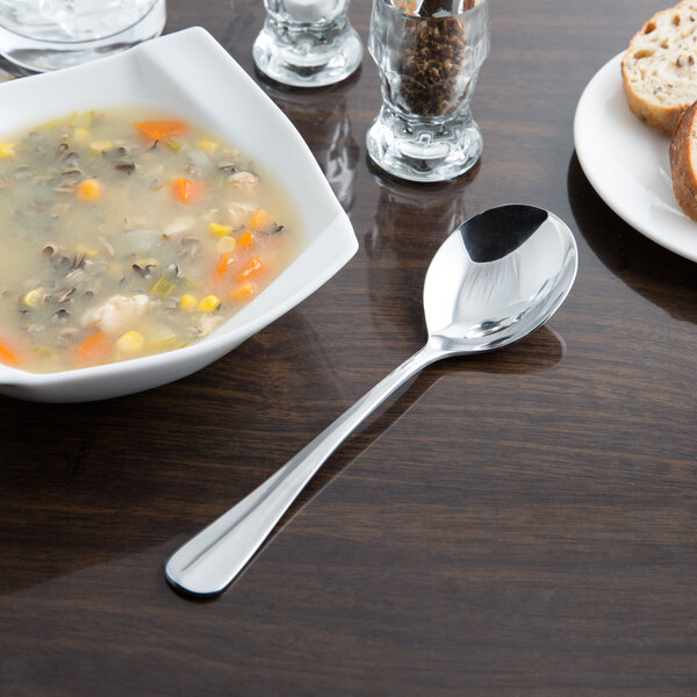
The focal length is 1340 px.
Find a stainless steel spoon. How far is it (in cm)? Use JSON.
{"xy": [458, 321], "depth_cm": 41.7}
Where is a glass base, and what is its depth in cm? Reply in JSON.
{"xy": [424, 146], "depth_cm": 47.1}
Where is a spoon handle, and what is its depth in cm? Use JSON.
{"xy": [274, 497], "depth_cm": 37.1}
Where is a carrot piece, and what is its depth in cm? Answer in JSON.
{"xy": [160, 129], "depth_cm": 46.0}
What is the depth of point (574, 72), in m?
0.52
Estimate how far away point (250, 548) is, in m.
0.36
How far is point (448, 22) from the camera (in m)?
0.44
